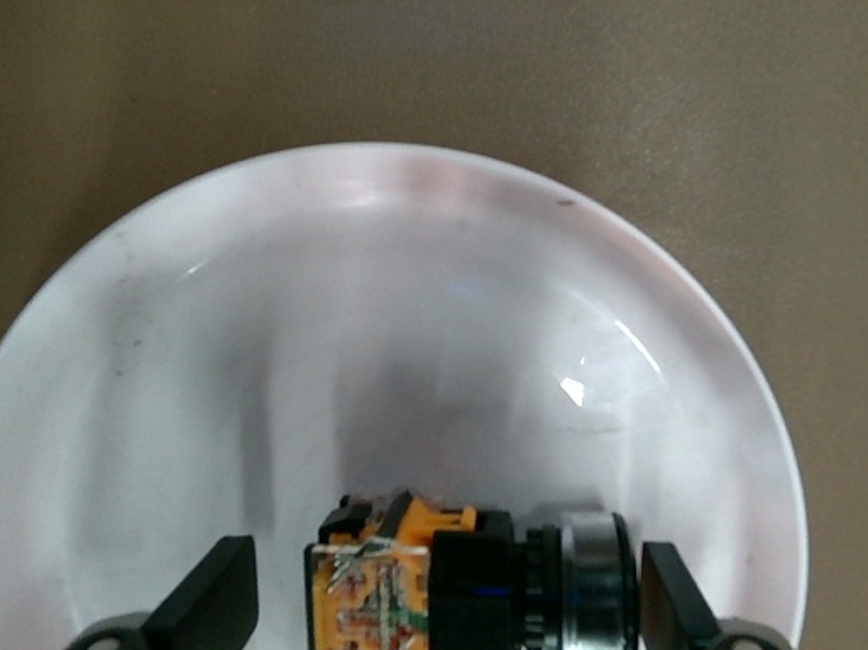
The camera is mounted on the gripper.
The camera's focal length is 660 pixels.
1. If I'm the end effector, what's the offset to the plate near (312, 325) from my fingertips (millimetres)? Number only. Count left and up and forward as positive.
[32, 59, -6]
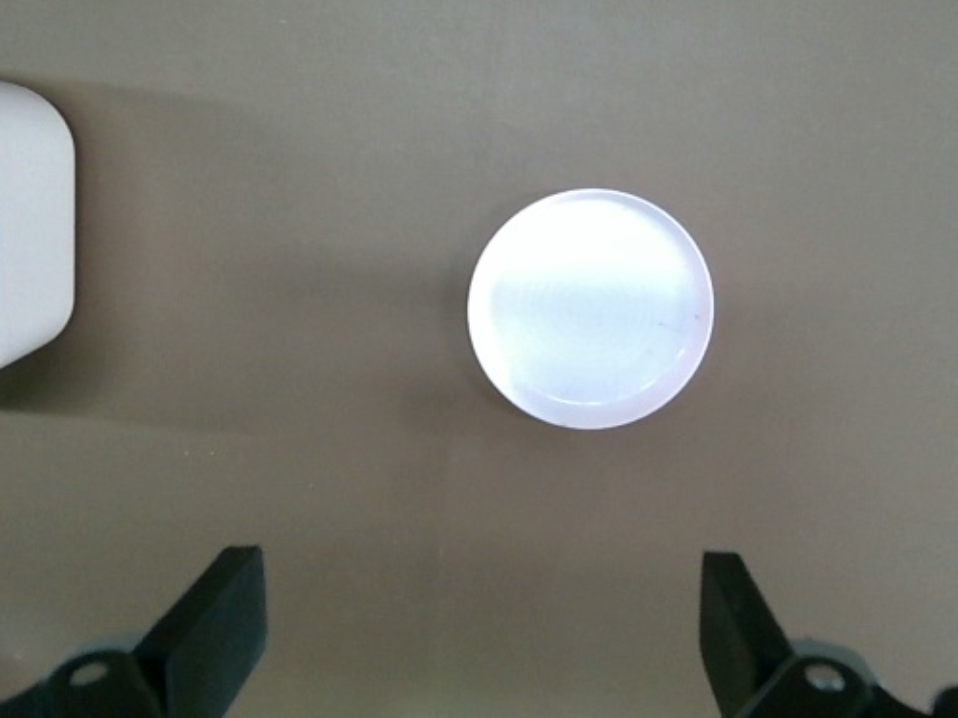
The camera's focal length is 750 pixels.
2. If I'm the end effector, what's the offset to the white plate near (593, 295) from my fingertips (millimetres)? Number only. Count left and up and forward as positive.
[-56, 14, 414]
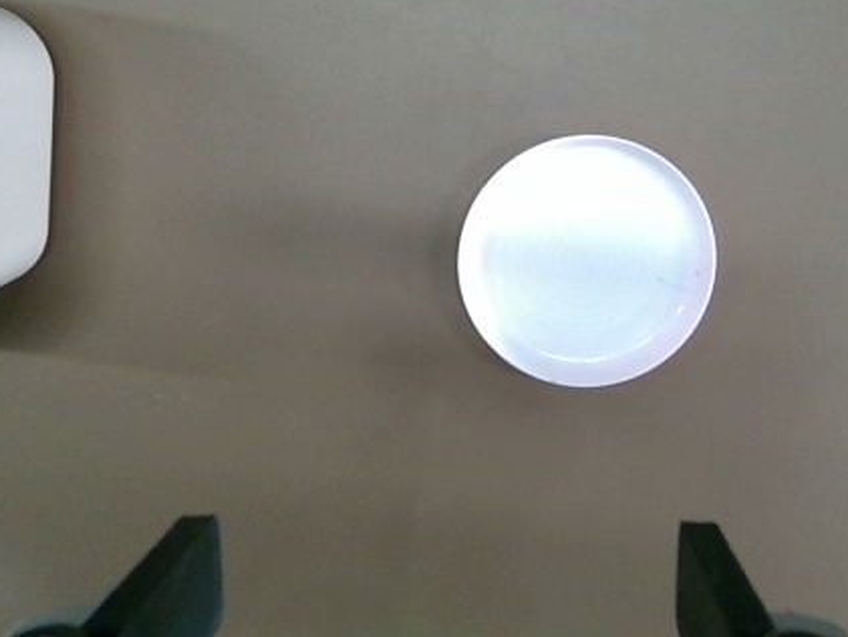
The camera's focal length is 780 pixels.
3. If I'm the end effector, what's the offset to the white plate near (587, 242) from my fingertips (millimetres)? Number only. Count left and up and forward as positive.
[-72, 22, 413]
